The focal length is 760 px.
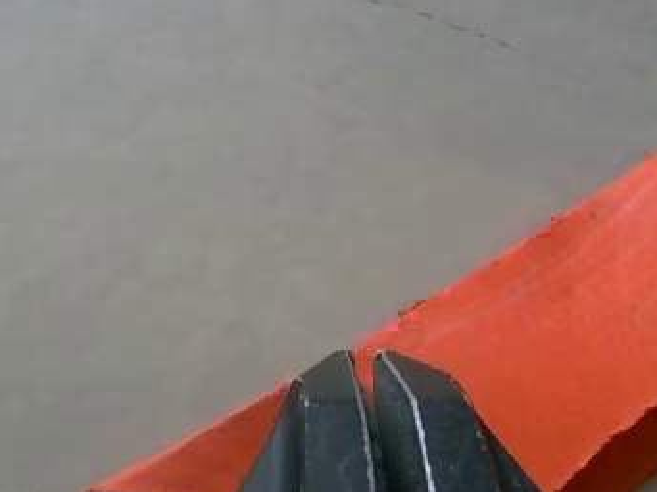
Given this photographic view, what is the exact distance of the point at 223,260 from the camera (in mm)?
123

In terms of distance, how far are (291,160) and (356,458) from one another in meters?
0.078

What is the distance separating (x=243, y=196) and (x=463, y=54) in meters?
0.061

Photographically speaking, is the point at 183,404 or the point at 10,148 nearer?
the point at 183,404

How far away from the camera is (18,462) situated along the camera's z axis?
0.097 meters

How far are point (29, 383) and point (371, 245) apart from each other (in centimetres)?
5.9

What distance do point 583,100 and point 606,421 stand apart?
0.078 meters

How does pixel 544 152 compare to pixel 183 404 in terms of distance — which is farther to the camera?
pixel 544 152

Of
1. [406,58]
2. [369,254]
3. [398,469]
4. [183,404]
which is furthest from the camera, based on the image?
[406,58]

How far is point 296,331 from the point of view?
0.117m

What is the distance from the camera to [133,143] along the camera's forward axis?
5.35 inches

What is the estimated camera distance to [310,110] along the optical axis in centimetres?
14.7

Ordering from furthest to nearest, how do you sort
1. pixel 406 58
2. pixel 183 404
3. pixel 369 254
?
1. pixel 406 58
2. pixel 369 254
3. pixel 183 404

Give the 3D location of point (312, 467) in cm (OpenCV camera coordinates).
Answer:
(-0.1, 2.0, 6.8)

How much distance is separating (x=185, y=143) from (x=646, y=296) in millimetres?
81

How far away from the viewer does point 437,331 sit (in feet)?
0.365

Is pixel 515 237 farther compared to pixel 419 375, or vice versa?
pixel 515 237

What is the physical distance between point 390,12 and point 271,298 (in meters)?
0.079

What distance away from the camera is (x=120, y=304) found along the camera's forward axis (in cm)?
11.5

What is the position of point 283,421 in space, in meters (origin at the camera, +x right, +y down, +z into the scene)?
(-0.005, 0.019, 0.081)

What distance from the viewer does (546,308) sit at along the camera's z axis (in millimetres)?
114

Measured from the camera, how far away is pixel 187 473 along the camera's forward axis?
0.093m

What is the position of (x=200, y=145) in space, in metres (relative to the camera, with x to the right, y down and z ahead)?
(-0.023, -0.018, 0.138)
